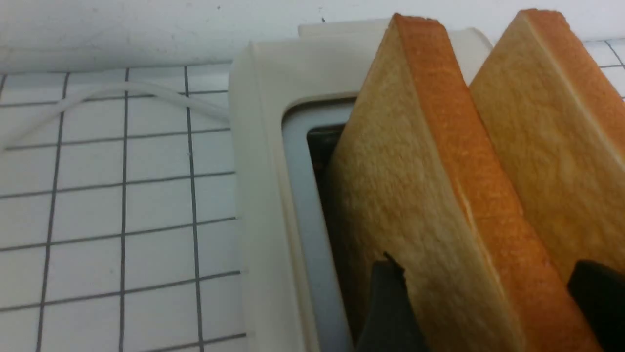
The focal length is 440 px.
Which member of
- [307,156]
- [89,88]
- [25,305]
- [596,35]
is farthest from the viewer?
[596,35]

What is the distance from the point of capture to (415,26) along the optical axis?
0.416 feet

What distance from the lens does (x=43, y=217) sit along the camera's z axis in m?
0.316

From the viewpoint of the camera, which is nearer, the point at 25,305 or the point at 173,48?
the point at 25,305

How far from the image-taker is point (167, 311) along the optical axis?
29.6 centimetres

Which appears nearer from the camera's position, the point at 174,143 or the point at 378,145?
the point at 378,145

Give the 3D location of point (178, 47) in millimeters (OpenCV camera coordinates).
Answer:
(-126, -124, 409)

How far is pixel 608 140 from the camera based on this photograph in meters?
0.113

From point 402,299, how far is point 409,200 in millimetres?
36

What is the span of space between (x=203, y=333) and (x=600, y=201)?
9.80 inches

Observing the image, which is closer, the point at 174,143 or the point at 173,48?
the point at 174,143

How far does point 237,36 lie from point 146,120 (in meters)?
0.115

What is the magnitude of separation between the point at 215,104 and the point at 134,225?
125 mm

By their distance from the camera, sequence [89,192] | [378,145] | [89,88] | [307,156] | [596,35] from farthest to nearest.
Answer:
1. [596,35]
2. [89,88]
3. [89,192]
4. [307,156]
5. [378,145]

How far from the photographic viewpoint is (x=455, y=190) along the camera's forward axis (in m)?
0.102

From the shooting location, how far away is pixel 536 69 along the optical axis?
0.133m

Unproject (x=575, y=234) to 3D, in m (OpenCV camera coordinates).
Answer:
(0.071, 0.015, 0.121)

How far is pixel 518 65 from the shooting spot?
0.141 m

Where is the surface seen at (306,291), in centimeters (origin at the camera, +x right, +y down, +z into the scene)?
(-0.3, 3.5, 14.2)

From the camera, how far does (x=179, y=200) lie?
0.338m

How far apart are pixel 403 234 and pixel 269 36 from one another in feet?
1.087

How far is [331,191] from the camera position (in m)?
0.188

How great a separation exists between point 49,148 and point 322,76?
259mm
